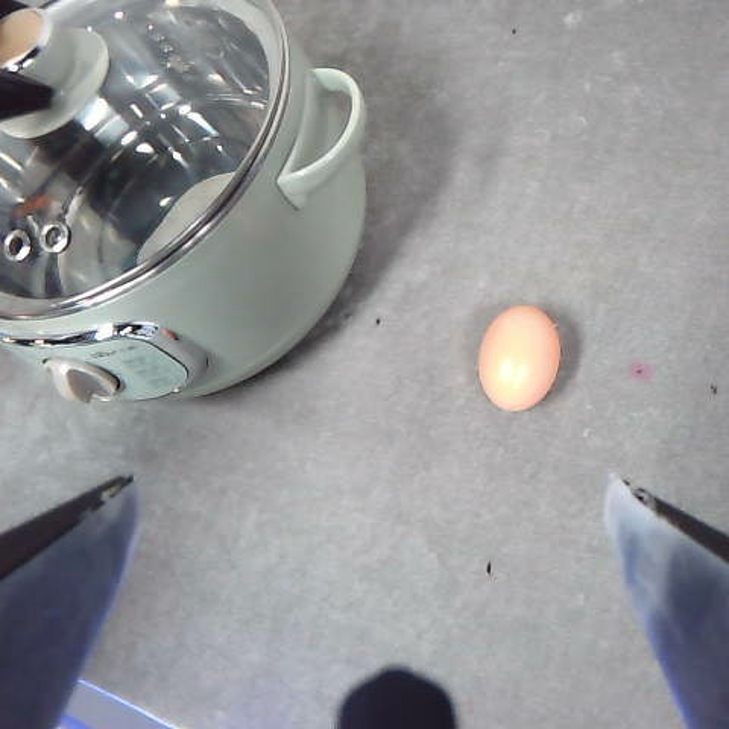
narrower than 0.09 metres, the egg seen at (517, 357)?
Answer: Yes
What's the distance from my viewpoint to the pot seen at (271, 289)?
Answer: ~0.372 metres
